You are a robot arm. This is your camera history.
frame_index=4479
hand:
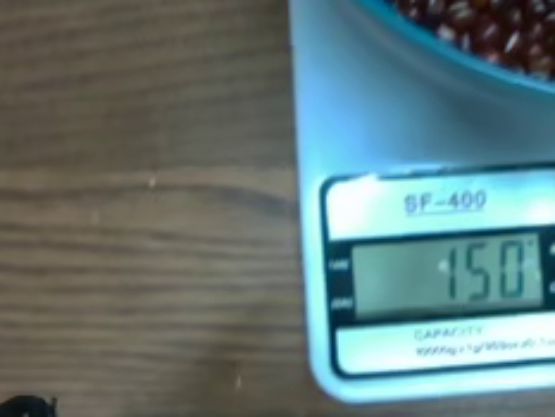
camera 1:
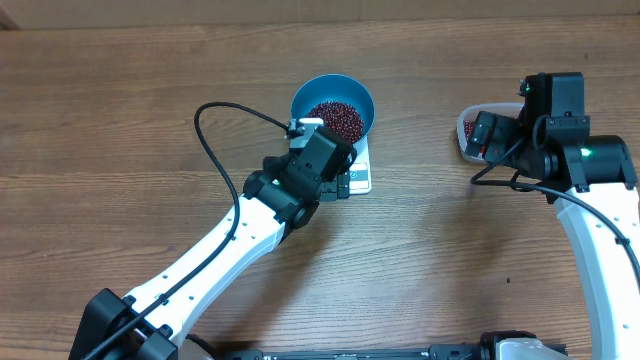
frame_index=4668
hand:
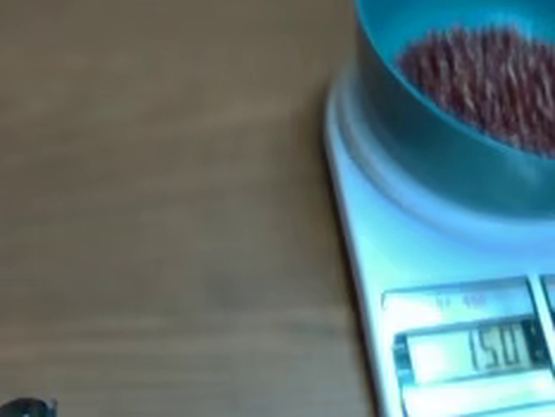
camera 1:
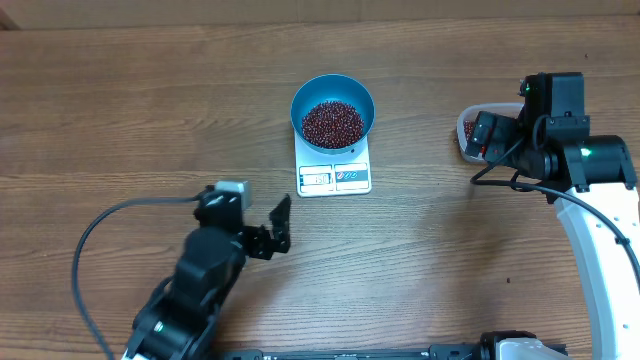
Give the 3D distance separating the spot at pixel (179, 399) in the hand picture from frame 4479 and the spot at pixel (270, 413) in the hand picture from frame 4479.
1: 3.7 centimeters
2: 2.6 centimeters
2: 2.6 centimeters
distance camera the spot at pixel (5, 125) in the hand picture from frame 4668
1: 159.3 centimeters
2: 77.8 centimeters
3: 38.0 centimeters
3: 38.0 centimeters
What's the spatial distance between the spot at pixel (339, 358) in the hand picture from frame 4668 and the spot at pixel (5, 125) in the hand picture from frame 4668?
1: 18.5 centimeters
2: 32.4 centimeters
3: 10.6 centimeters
1: 18.5 centimeters
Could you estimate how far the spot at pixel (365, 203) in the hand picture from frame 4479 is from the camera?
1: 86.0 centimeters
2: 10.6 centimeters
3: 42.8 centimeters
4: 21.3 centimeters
4: 21.3 centimeters
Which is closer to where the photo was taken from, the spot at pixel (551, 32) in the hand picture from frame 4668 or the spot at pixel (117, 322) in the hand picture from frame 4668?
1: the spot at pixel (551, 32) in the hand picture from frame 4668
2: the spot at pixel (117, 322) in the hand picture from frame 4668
2: the spot at pixel (117, 322) in the hand picture from frame 4668
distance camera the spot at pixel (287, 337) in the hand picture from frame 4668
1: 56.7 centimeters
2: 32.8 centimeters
2: 32.8 centimeters
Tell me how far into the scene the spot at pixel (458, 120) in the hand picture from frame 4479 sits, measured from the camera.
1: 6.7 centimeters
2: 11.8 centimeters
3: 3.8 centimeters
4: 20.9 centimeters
4: 20.9 centimeters
